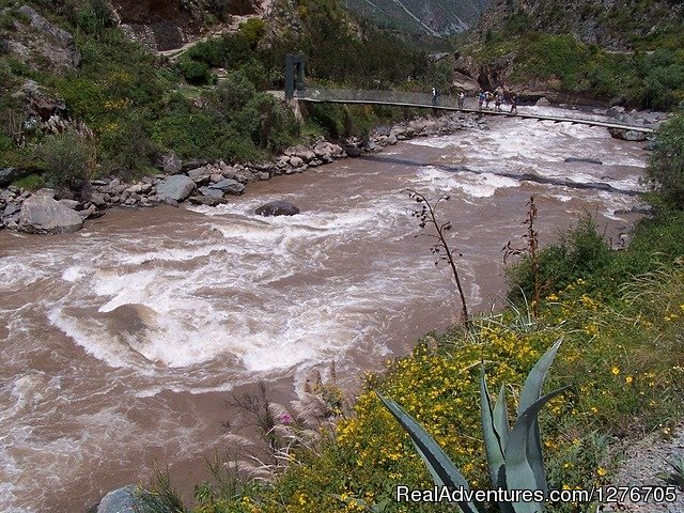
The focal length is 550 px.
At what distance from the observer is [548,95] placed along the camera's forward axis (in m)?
45.1

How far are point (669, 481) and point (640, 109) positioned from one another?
39264 millimetres

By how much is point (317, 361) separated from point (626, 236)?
28.6ft

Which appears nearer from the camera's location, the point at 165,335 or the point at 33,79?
the point at 165,335

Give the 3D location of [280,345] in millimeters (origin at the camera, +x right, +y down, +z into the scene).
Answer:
(-960, 1394, 8523)

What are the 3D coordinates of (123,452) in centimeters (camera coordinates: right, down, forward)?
(-255, 229, 637)

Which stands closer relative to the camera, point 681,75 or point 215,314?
point 215,314

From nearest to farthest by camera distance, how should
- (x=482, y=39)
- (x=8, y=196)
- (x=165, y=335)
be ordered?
1. (x=165, y=335)
2. (x=8, y=196)
3. (x=482, y=39)

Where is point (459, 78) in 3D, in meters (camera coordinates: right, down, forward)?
(11.18, -17.00, 52.12)

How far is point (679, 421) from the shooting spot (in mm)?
3555

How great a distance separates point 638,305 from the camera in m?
5.95

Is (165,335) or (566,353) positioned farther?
(165,335)

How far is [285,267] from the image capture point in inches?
459

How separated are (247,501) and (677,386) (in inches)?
129

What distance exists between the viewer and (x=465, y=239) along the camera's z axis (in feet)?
44.2

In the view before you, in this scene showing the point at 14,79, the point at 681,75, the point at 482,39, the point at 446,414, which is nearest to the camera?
the point at 446,414

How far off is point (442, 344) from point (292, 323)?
3371 millimetres

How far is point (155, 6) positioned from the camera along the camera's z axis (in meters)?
26.7

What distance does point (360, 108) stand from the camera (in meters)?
26.2

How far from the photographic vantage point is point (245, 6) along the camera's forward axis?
1236 inches

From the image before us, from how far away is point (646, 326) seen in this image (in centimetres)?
516

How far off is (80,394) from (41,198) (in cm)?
861

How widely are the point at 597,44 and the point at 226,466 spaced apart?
54.8m
